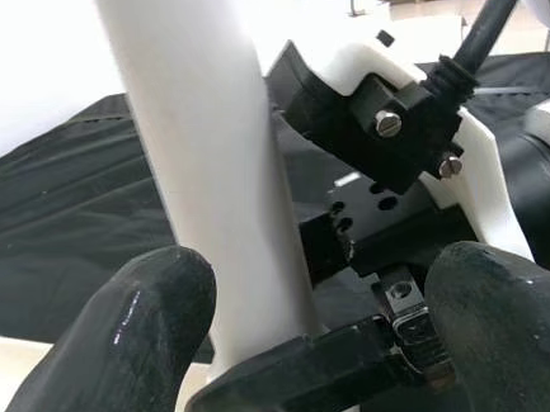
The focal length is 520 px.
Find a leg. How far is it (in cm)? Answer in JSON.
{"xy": [202, 128], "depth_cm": 13.3}
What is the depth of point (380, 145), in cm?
11.8
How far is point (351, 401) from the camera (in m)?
0.14
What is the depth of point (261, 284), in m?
0.15
